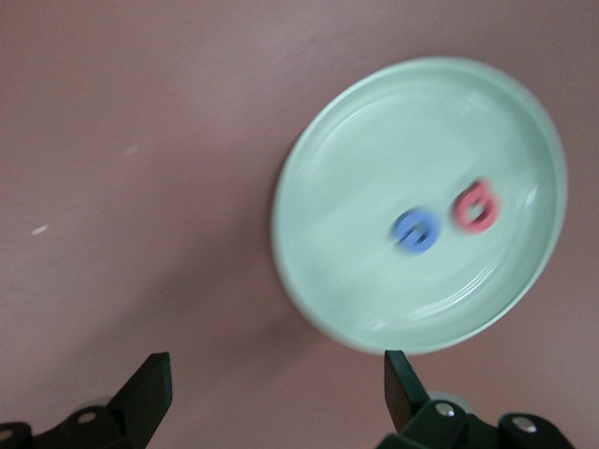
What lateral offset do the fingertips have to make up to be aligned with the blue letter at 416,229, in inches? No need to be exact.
4 inches right.

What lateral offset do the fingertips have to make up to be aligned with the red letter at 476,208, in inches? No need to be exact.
5 inches right.

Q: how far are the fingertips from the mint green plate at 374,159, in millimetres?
146 millimetres.

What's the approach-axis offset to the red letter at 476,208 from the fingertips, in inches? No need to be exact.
4 inches.

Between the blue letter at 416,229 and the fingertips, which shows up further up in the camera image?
The blue letter at 416,229.

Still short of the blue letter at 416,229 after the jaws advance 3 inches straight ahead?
Yep.

